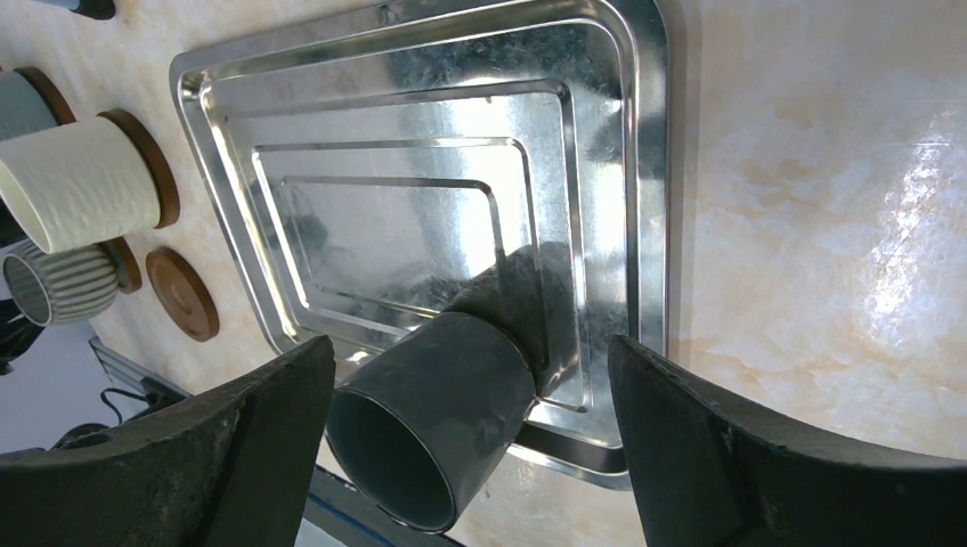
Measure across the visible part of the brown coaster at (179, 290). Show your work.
True size ≈ 10.6 cm
Edge pixels: (154, 251), (211, 337)
Apparent size = √((211 − 154)² + (337 − 251)²) = 103 px
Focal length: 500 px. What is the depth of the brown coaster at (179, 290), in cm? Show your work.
Depth = focal length × true size ÷ apparent size = 500 × 10.6 ÷ 103 = 51.5 cm
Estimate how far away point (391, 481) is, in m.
0.276
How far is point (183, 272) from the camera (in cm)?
49.0
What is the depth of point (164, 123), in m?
0.399
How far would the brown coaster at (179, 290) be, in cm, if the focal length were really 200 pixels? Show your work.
Depth = focal length × true size ÷ apparent size = 200 × 10.6 ÷ 103 = 20.6 cm
